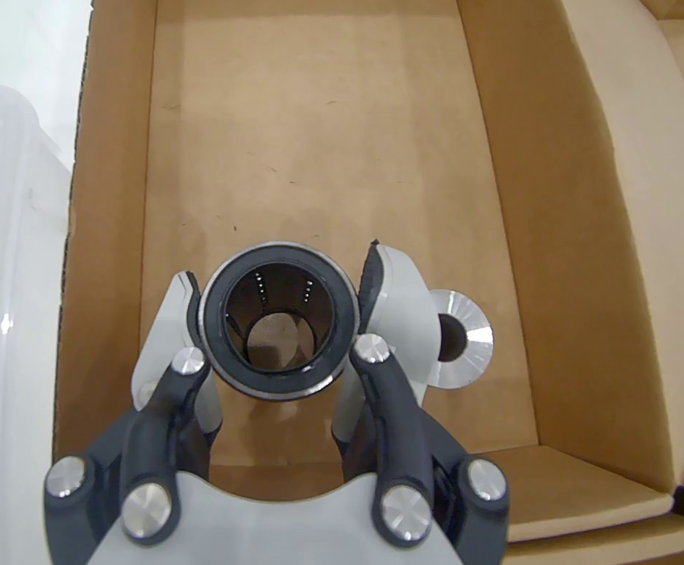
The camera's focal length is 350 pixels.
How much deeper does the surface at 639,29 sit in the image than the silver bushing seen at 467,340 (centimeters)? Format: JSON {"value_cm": 8.8}
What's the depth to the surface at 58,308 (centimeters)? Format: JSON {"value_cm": 10.5}
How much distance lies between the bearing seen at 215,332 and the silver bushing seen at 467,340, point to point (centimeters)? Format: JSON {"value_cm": 9.4}
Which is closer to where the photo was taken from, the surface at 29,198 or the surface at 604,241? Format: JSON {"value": "surface at 29,198"}
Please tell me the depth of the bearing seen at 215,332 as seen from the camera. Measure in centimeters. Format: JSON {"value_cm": 9.9}
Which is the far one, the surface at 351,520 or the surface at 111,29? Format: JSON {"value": "surface at 111,29"}
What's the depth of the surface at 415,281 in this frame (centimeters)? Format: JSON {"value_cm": 11.0}
